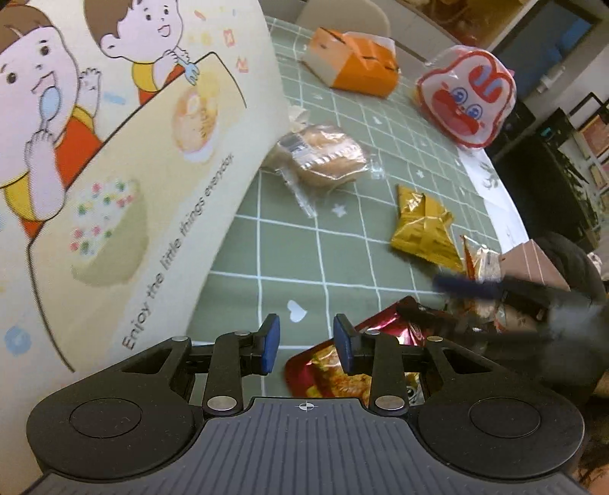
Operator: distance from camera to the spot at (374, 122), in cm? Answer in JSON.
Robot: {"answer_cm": 37.6}
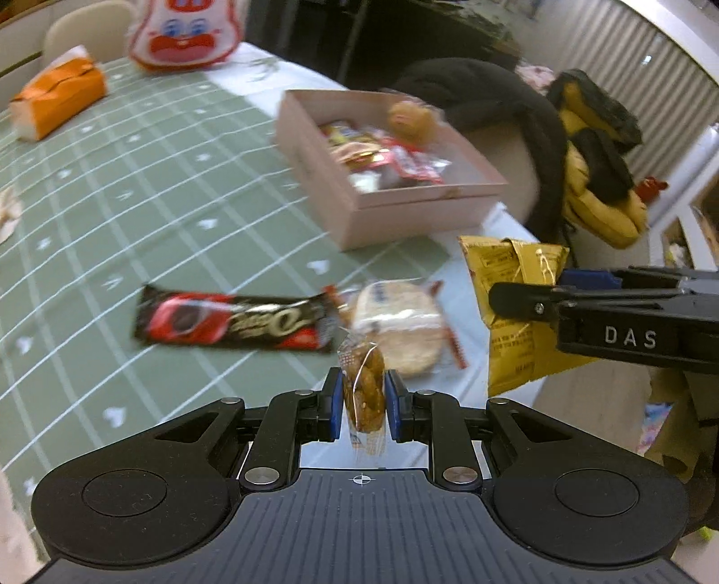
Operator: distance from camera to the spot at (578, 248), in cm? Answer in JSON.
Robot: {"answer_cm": 200.3}
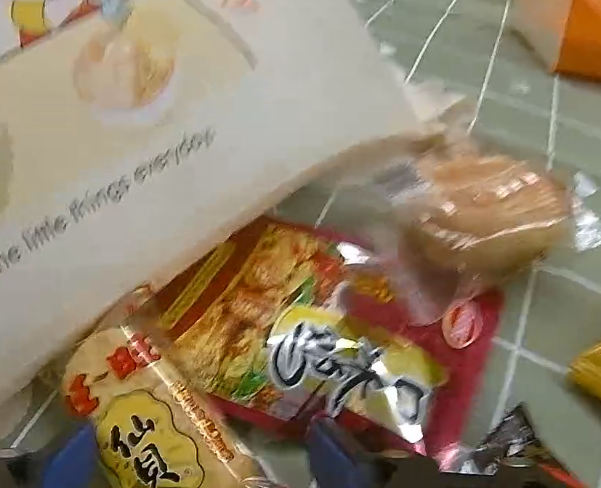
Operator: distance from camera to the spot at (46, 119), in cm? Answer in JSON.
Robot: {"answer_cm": 16.3}
